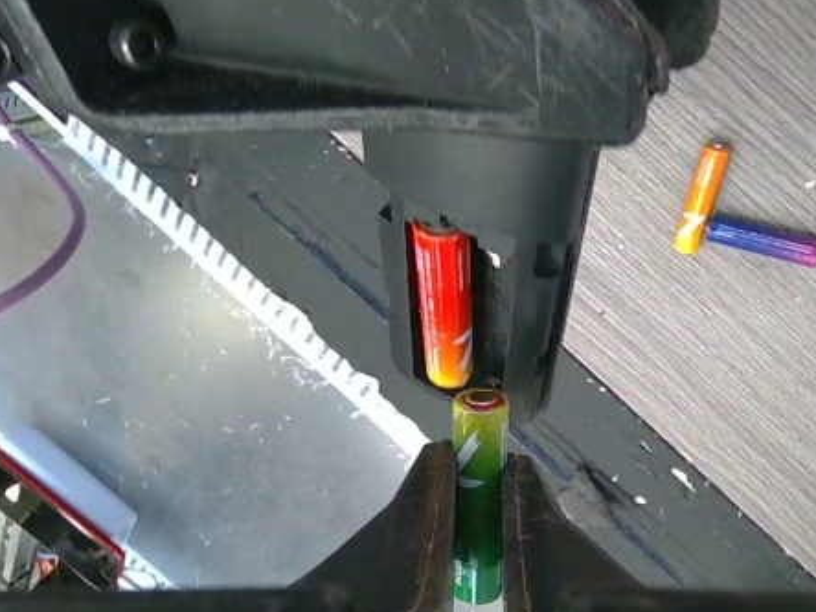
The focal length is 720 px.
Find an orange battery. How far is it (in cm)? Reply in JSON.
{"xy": [442, 247], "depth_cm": 12.6}
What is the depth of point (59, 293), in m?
0.485
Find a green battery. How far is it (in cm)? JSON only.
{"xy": [478, 408], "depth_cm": 13.2}
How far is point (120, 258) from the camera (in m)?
0.441
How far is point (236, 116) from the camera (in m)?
0.099
